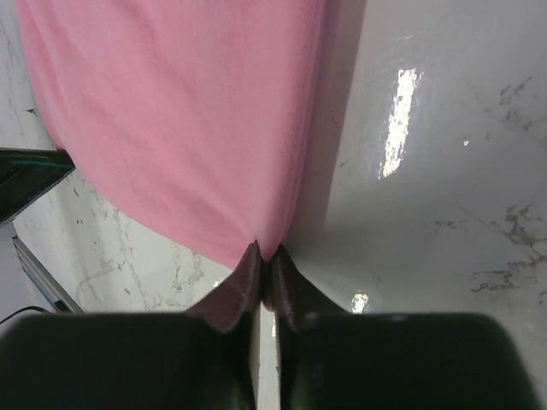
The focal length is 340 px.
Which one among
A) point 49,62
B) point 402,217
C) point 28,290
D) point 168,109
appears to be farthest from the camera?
point 28,290

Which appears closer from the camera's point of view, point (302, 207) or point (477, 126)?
point (477, 126)

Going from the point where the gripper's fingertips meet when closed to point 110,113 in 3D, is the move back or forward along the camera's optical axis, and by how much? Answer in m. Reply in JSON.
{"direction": "forward", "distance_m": 0.043}

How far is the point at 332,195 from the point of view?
0.408 feet

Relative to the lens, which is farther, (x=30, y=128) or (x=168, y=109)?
(x=30, y=128)

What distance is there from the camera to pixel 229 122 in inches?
5.40

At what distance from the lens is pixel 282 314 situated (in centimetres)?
7.6

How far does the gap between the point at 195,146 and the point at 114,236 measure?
170mm

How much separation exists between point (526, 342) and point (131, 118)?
19.4cm

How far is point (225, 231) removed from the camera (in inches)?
6.45

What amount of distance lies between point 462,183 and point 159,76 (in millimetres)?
134

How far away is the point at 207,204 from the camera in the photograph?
165mm

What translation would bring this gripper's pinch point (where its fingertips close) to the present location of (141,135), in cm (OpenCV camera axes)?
(-6.9, -5.9, 3.1)

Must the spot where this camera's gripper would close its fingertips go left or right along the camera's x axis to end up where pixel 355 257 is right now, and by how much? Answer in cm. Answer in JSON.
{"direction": "right", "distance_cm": 3.4}

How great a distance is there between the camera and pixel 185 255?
0.698 ft

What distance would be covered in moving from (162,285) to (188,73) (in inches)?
6.61

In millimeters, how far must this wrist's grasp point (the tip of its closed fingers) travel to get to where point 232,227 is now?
23

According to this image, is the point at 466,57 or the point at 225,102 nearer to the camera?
the point at 466,57

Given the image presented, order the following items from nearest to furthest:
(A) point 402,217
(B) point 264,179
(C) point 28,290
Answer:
(A) point 402,217
(B) point 264,179
(C) point 28,290

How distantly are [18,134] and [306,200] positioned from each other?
39.4 cm

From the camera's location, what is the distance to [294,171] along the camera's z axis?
126 millimetres

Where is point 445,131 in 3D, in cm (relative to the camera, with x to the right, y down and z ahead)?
(4.8, -2.1, 9.2)

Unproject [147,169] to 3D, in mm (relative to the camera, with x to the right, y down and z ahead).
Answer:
(-69, -20, 186)

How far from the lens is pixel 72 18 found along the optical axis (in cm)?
18.5

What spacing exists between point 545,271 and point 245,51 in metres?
0.12

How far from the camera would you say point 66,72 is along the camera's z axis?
20.9cm

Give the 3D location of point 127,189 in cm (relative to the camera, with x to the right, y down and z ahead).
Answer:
(-8.9, -1.0, 20.5)
